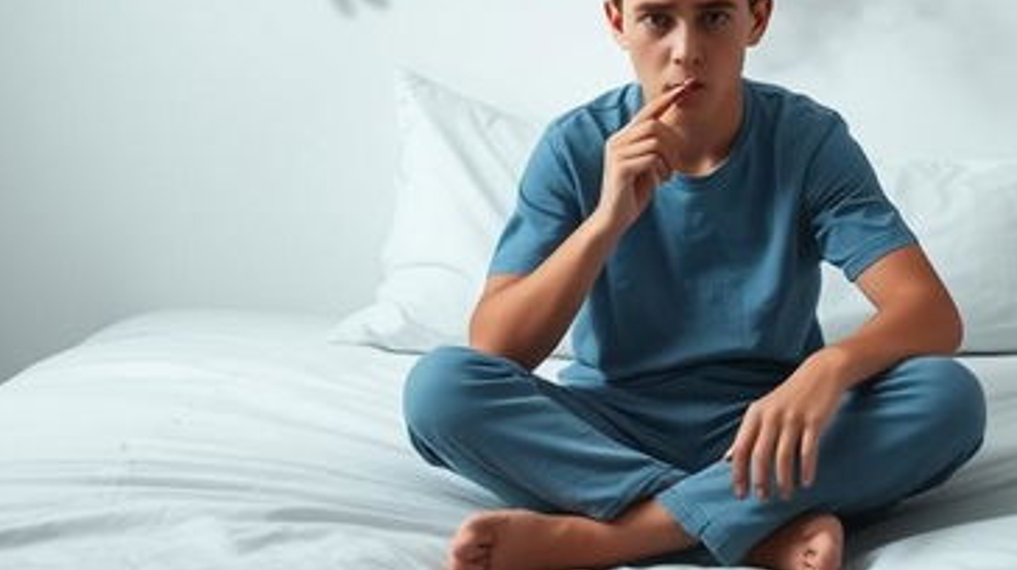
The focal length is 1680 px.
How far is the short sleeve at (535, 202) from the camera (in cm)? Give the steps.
Opposite edges: (564, 122), (504, 283)
True size ≈ 18.3 cm
Apparent size = √((564 − 504)² + (283 − 122)²) = 172 px
Distance from the camera = focal length × true size / apparent size = 1680 × 18.3 / 172 = 178.7 cm
